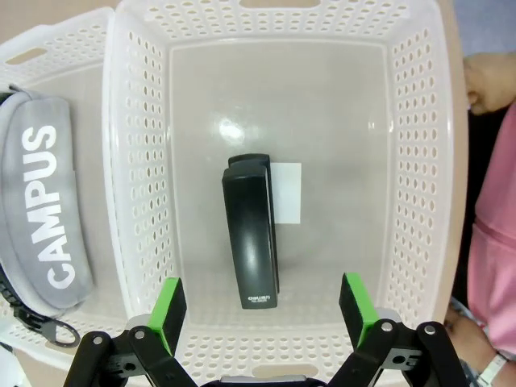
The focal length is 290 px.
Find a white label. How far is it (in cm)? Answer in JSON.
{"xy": [288, 194], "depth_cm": 23.8}
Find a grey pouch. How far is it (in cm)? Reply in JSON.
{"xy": [43, 218], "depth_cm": 21.0}
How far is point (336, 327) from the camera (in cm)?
25.4
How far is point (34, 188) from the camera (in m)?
0.198
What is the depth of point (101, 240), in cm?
25.2
